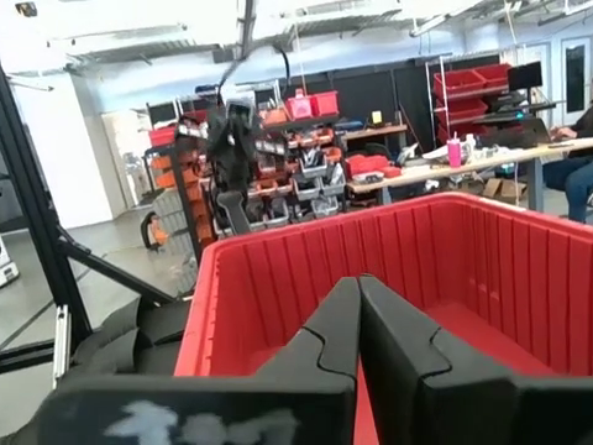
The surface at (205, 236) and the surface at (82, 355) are 2.11 m apart.
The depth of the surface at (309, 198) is 2.49 m.
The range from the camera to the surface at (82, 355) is 0.76 m.
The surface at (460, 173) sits 2.45 m from the camera.
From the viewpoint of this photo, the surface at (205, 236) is 2.85 m away.
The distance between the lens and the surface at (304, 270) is 0.69 m.
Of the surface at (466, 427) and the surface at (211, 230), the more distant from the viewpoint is the surface at (211, 230).
